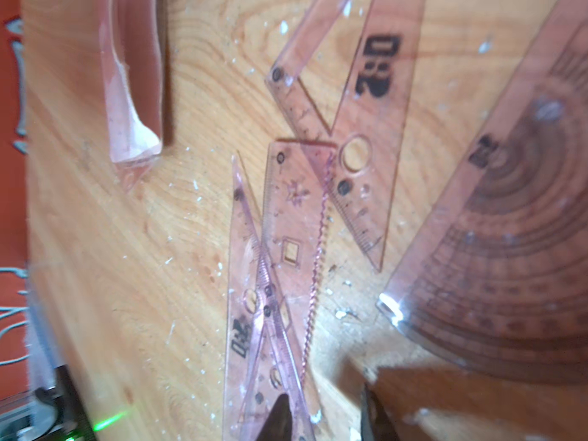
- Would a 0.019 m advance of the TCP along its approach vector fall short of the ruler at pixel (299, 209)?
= Yes.
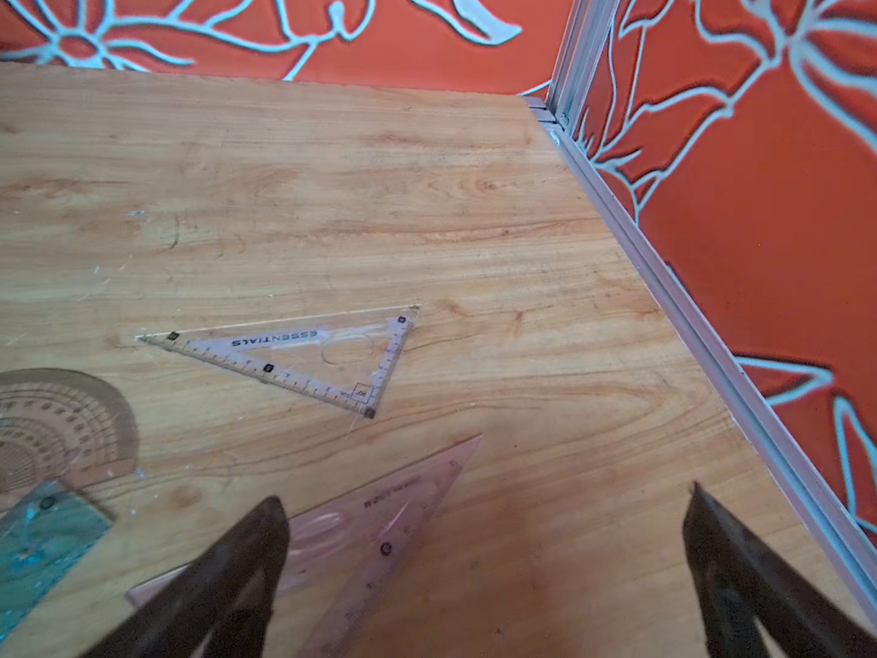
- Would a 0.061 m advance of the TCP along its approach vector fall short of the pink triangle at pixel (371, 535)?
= No.
